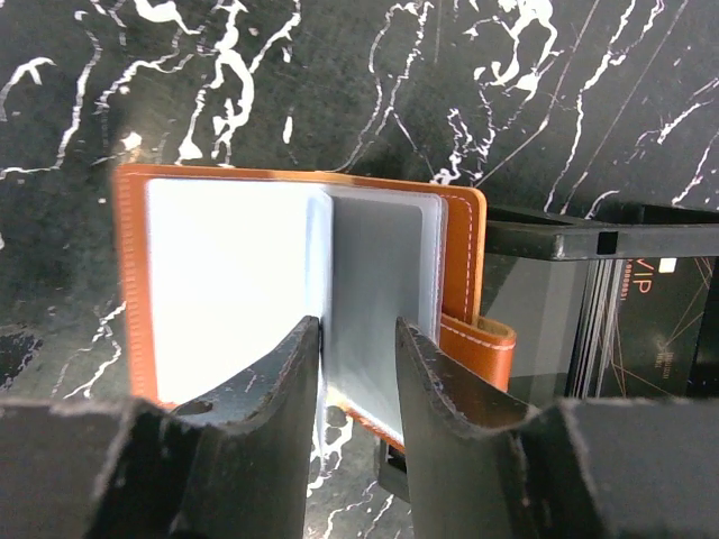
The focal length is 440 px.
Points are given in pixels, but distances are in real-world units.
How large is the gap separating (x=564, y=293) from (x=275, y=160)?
0.154 m

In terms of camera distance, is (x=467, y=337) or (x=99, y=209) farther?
(x=99, y=209)

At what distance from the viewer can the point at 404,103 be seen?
0.185 meters

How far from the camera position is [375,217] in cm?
14.6

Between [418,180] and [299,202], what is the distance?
0.180 feet

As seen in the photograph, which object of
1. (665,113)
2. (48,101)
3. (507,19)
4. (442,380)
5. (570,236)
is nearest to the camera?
(442,380)

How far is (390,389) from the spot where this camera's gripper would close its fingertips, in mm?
29

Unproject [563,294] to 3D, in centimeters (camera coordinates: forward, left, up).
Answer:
(22.1, -10.0, -1.0)

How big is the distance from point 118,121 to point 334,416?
6.19 inches

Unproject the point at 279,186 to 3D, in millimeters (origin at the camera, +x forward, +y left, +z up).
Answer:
(174, 34, 35)

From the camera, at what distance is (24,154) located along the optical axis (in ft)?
0.528

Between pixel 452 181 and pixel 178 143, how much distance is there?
4.56 inches

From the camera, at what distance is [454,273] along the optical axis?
5.67 inches

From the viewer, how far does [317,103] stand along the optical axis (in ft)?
0.584

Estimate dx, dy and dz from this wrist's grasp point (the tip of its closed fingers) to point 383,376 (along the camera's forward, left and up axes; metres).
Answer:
(0.013, -0.009, -0.018)

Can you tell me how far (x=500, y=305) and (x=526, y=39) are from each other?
0.122 meters

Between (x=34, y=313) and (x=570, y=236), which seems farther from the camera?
(x=34, y=313)

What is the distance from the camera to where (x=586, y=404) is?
1.37 inches

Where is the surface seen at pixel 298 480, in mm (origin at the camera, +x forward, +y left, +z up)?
(96, 14, -45)

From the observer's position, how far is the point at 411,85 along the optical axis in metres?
0.184

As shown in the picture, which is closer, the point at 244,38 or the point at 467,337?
the point at 467,337

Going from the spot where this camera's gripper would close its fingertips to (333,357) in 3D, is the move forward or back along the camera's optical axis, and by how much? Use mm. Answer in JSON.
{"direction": "forward", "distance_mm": 23}

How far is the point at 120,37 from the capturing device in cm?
15.8

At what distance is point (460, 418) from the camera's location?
0.068 meters

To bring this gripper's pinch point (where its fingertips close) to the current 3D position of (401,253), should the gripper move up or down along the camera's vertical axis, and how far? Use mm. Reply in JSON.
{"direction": "up", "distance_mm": 26}

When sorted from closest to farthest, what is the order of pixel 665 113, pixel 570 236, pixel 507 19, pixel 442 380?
pixel 442 380
pixel 570 236
pixel 507 19
pixel 665 113

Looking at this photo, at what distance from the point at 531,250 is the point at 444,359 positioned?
0.060m
